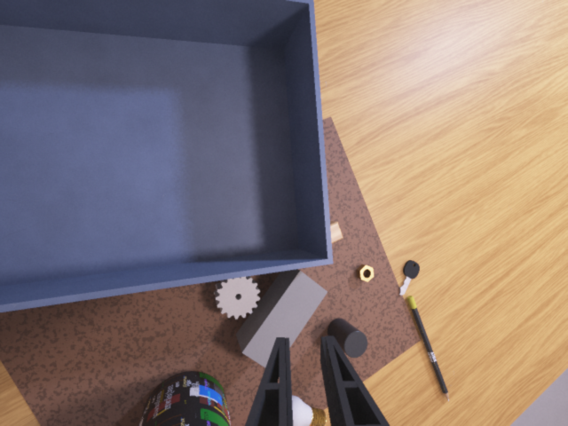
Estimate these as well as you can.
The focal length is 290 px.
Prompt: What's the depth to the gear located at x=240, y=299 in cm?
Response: 26.3 cm.

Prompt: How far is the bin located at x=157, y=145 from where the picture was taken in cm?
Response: 26.1 cm.

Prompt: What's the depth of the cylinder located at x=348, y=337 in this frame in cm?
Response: 27.9 cm.

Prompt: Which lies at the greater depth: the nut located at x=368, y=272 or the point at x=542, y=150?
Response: The point at x=542, y=150.

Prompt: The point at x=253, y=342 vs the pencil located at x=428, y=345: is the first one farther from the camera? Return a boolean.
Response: False

